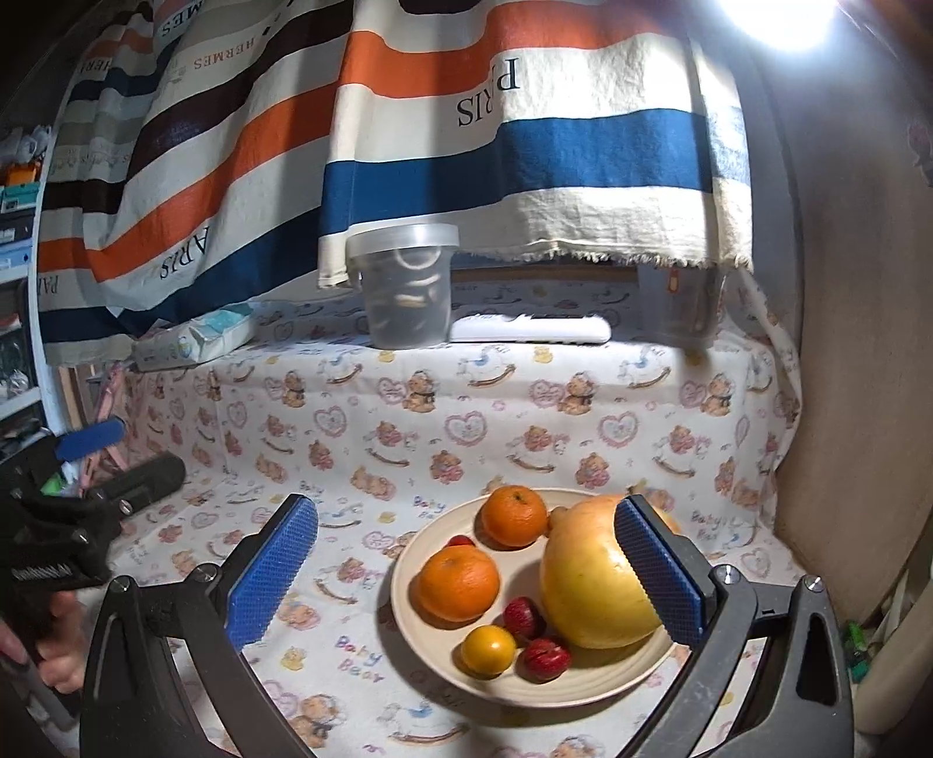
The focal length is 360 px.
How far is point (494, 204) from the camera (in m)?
0.299
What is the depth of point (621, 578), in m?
0.141
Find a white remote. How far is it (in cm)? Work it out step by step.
Location: (487, 327)
Opposite edges: (451, 327), (610, 329)
Span in the image = sqrt((610 - 451)^2 + (329 - 327)^2) = 159 px
Actual span ≈ 13.9 cm
Distance = focal length * actual span / span in the image = 360 * 13.9 / 159 = 31.5 cm
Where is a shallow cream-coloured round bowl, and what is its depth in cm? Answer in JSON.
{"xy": [597, 674], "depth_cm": 14.2}
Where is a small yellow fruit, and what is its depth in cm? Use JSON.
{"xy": [487, 651], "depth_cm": 15.0}
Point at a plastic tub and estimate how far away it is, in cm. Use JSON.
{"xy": [400, 267], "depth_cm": 28.4}
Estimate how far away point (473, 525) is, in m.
0.280
